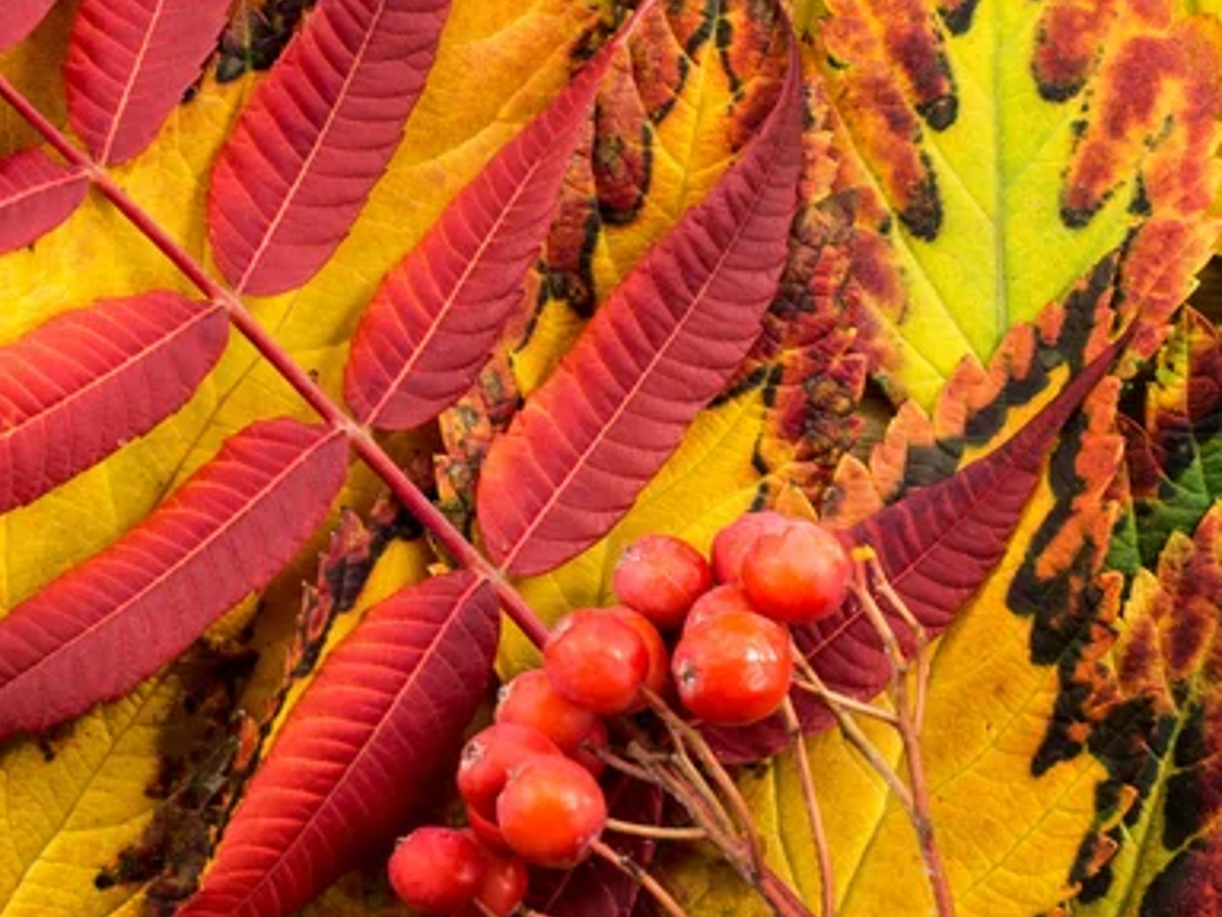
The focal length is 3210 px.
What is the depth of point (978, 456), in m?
0.343
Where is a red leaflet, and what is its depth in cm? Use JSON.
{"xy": [647, 358], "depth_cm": 33.6}
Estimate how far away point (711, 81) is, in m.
0.349
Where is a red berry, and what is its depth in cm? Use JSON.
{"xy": [606, 660], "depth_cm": 31.9}
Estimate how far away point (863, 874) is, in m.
0.339
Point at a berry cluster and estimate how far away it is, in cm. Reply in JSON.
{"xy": [615, 679], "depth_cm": 31.9}
